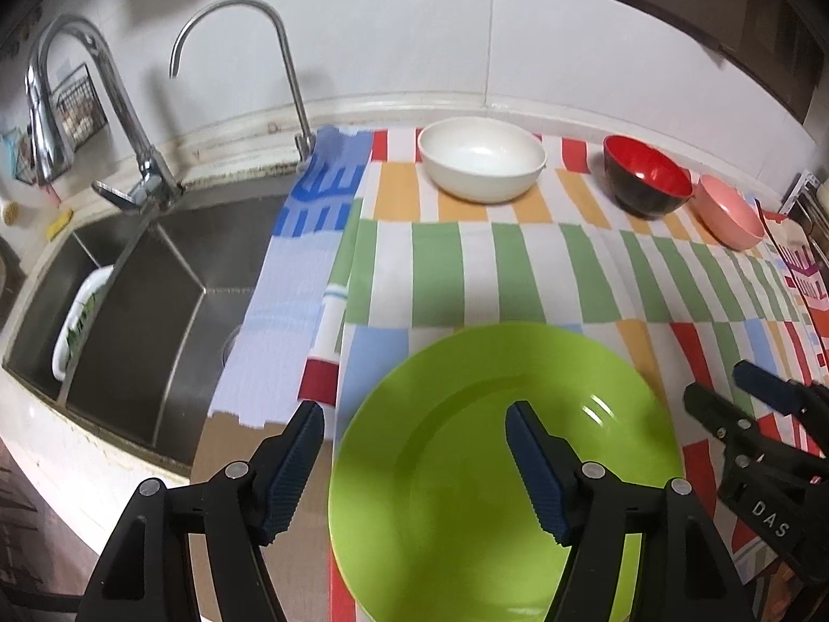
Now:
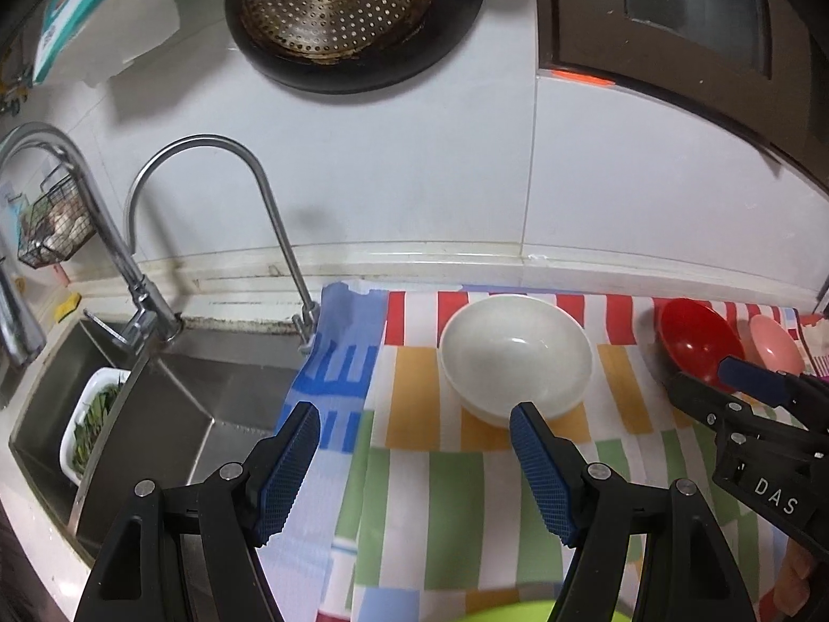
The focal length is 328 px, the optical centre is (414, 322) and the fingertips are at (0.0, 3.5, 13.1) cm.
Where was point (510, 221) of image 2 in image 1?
[475, 75]
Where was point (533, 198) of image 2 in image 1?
[493, 57]
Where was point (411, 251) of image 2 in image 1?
[393, 101]
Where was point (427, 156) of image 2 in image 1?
[407, 26]
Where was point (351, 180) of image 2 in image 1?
[345, 46]
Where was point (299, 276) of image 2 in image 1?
[302, 107]
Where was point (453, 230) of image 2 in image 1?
[429, 82]
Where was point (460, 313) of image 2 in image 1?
[435, 124]
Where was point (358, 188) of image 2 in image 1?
[351, 51]
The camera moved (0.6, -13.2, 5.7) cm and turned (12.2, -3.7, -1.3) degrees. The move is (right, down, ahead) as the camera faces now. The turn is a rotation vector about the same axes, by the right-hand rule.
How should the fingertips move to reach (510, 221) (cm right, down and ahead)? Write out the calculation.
In image 1: (475, 75)
Lens distortion: too large to triangulate
Estimated depth ≈ 32.3 cm
Right of the camera ≈ 10.1 cm
Down from the camera ≈ -10.6 cm
Offset = (right, down, depth) - fingertips = (10.1, -10.6, 32.3) - (0.0, 3.5, 13.1) = (10.1, -14.1, 19.2) cm
Would closing now pinch that exact spot? no
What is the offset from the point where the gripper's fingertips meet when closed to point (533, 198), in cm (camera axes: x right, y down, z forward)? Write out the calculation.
In image 1: (493, 57)
Lens distortion: too large to triangulate
Estimated depth ≈ 30.0 cm
Right of the camera ≈ 12.1 cm
Down from the camera ≈ -12.6 cm
Offset = (right, down, depth) - fingertips = (12.1, -12.6, 30.0) - (0.0, 3.5, 13.1) = (12.1, -16.1, 16.9) cm
Would closing now pinch that exact spot? no
